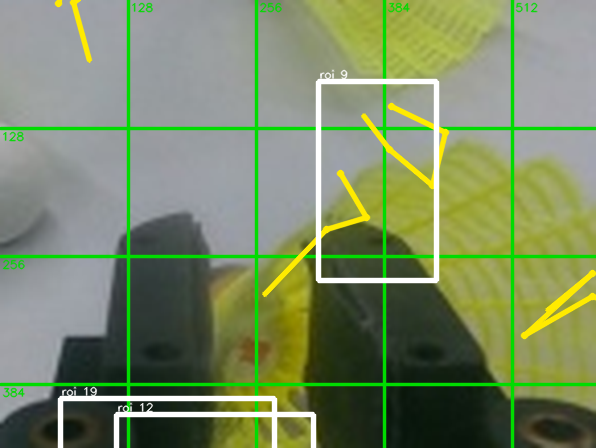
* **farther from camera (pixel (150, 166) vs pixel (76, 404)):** pixel (150, 166)
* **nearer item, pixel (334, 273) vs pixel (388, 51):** pixel (334, 273)
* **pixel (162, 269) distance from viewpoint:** 94 mm
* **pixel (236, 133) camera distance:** 218 mm
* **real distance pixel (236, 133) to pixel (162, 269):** 127 mm
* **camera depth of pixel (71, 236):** 195 mm
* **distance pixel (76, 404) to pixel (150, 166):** 142 mm
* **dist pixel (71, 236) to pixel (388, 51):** 94 mm
